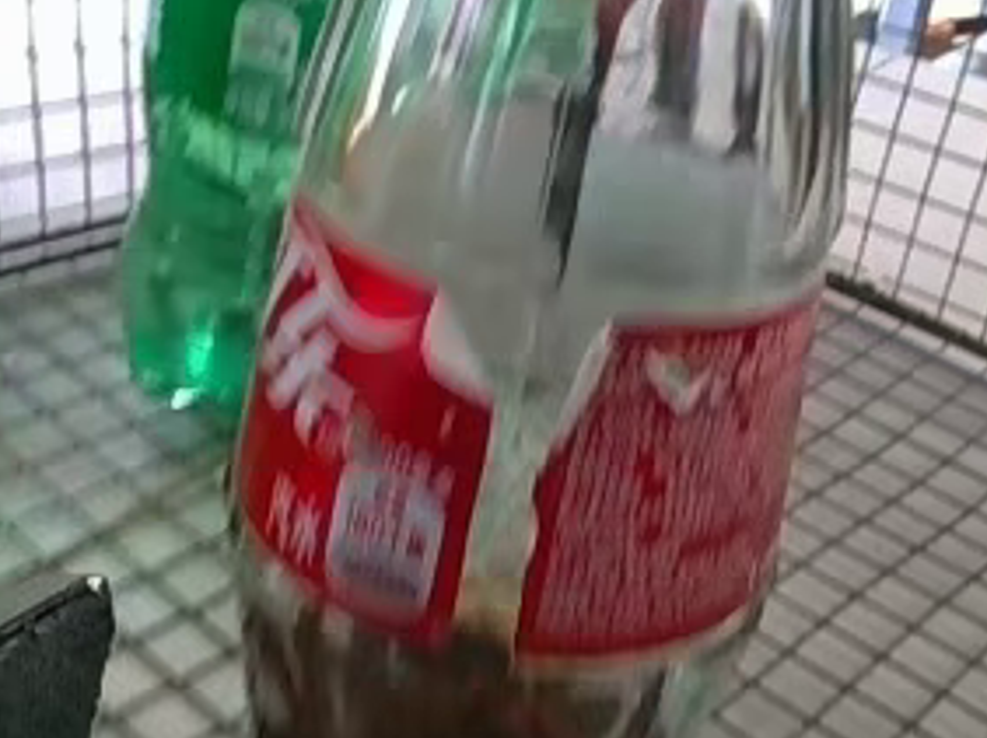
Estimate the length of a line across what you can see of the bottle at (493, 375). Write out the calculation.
Actual size ≈ 4.9 cm
Edge pixels: (262, 331), (794, 434)
Size in the image = √((794 - 262)² + (434 - 331)²) = 542 px
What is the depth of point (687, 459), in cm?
12.0
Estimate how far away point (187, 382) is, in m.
0.263
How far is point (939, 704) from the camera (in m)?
0.243
